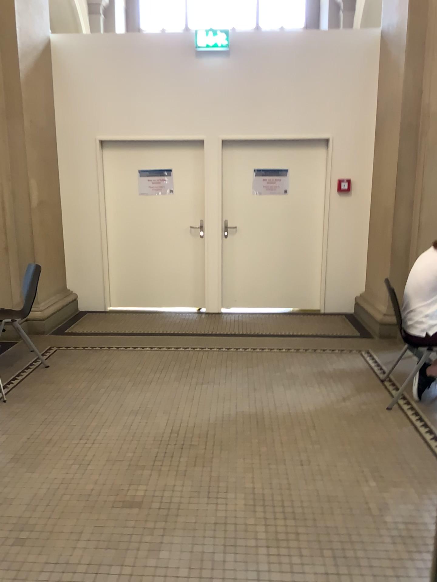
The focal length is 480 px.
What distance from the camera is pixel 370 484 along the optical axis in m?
2.37

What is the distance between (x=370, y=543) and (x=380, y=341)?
9.25 ft

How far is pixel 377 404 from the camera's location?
10.6 feet

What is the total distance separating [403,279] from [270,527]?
3.27 m

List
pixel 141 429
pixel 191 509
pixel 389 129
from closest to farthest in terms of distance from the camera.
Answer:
1. pixel 191 509
2. pixel 141 429
3. pixel 389 129

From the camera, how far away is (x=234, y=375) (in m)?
3.80

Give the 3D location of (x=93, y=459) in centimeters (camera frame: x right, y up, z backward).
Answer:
(-68, -91, -259)

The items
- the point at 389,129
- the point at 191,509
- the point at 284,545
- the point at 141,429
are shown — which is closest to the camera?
the point at 284,545

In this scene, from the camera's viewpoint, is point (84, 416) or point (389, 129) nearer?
point (84, 416)

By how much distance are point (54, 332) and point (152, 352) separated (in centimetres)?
122

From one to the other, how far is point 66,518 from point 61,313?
3097 mm

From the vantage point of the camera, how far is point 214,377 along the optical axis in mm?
3758

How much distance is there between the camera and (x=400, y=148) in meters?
4.52

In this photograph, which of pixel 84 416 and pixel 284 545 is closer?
pixel 284 545

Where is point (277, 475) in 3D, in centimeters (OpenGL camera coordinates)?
(30, -94, -244)

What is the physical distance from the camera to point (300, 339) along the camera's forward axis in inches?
184

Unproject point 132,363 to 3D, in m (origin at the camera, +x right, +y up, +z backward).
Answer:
(-0.74, -0.63, -4.06)

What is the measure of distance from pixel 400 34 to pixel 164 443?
161 inches

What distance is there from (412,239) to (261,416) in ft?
8.15

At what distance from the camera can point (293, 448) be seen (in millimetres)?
2705

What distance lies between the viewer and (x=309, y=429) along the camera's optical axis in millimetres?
2908

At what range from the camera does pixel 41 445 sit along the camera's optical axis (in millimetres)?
2734
